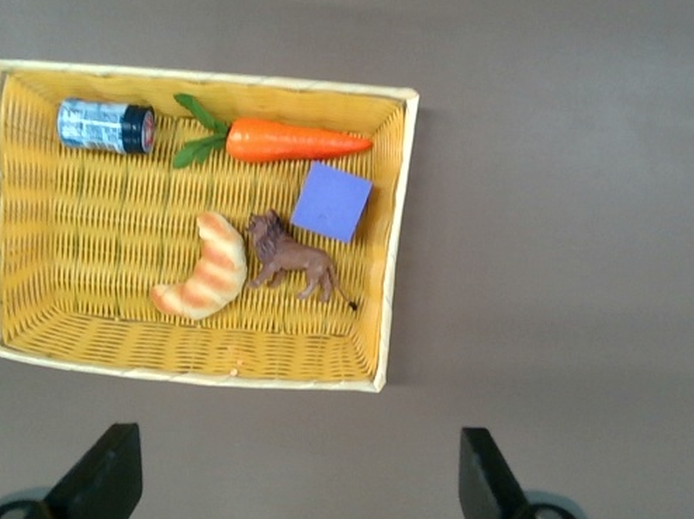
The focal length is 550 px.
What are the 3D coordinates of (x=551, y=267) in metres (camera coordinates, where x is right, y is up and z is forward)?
(0.219, -0.008, 0.585)

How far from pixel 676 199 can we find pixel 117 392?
0.638m

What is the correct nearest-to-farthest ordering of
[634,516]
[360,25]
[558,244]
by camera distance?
[360,25] < [558,244] < [634,516]

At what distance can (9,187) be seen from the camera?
0.509 meters

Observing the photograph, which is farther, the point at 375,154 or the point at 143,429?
the point at 143,429

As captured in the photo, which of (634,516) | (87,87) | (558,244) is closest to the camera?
(87,87)

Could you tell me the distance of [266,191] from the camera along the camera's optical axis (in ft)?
1.847

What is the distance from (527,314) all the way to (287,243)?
0.270 metres

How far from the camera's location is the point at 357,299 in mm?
571

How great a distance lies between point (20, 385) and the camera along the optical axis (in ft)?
1.936

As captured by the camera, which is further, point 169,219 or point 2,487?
point 2,487

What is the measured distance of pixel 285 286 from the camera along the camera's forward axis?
1.880ft

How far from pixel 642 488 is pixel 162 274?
587mm

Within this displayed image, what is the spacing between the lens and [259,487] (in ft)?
2.013

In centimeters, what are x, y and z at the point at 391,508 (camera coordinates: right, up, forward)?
(5.0, -28.1, 62.1)

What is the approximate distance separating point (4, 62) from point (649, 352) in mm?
710

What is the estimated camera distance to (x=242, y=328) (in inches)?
22.84

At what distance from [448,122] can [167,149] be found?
29.1 centimetres

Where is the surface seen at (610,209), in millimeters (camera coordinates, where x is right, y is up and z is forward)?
(280, 53, 577)

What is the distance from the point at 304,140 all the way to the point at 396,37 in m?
0.146

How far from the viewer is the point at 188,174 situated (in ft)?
1.831

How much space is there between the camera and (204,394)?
1.955 feet

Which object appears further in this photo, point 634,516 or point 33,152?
point 634,516
